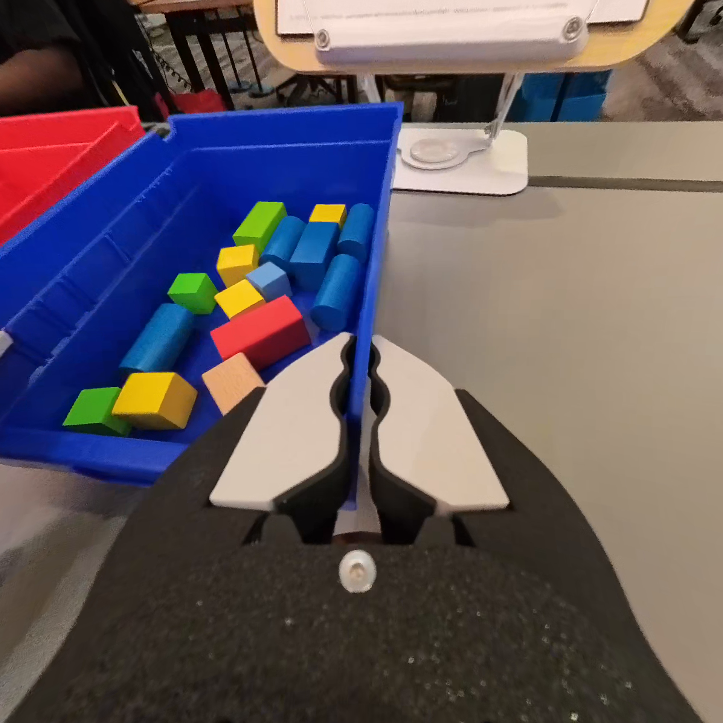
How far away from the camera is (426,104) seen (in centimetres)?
210.2

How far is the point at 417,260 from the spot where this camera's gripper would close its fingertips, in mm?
180

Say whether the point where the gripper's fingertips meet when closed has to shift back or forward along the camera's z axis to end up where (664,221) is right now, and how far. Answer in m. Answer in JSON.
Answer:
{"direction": "forward", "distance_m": 0.148}

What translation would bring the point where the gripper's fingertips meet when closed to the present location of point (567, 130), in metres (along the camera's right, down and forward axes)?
(0.281, -0.306, 0.270)

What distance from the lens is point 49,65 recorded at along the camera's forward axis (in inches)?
28.46

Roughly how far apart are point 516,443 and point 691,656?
6.14 inches

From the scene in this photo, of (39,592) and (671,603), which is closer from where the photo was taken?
(671,603)

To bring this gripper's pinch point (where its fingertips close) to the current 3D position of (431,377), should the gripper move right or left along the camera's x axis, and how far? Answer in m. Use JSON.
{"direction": "right", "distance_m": 0.024}

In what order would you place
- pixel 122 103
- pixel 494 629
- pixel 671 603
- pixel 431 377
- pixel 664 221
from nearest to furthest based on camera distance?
1. pixel 494 629
2. pixel 431 377
3. pixel 671 603
4. pixel 664 221
5. pixel 122 103

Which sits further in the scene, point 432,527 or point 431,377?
point 431,377

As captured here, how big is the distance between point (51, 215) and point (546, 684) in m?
0.29

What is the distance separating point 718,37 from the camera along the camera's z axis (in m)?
2.53

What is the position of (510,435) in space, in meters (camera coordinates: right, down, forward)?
(0.039, 0.019, 0.079)

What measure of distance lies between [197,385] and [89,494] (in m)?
0.09

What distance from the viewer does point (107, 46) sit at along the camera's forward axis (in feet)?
3.01

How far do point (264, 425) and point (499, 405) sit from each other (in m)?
0.17

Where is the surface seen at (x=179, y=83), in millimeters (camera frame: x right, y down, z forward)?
(-1550, -2371, 2583)

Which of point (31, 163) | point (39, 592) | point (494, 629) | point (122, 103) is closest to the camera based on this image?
point (494, 629)

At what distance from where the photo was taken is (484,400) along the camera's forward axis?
0.20m

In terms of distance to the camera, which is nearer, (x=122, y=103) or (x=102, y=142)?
(x=102, y=142)

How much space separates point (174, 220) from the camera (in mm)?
273

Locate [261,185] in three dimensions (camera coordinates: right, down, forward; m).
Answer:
(-0.099, -0.174, 0.301)

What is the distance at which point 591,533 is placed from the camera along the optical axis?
0.06 m

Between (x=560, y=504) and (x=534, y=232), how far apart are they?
312mm

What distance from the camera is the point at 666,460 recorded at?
174mm

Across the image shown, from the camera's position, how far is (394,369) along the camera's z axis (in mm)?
103

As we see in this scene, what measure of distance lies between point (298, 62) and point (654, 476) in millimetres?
422
